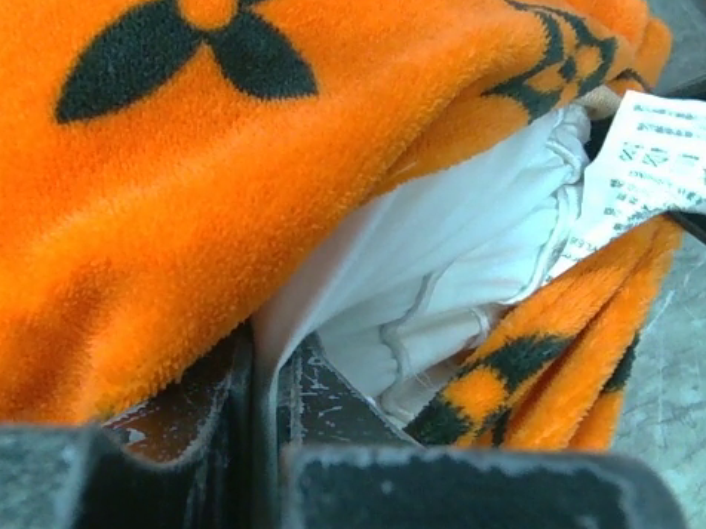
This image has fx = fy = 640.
Looking at this photo, is point (221, 449) or point (632, 159) farther from where the picture was taken? Tell me briefly.
Point (632, 159) sits farther back.
Looking at this photo, is point (653, 381) or point (638, 141) farther from where the picture was taken? Tell me briefly.
Point (653, 381) sits farther back.
Looking at this photo, is point (648, 184) or point (639, 428) farther from where the picture was taken? Tell me briefly.
Point (639, 428) sits farther back.
What's the camera depth reading for point (224, 347)? Answer in centimeters. Tell me briefly.
The camera is 11.0 cm from point (224, 347).
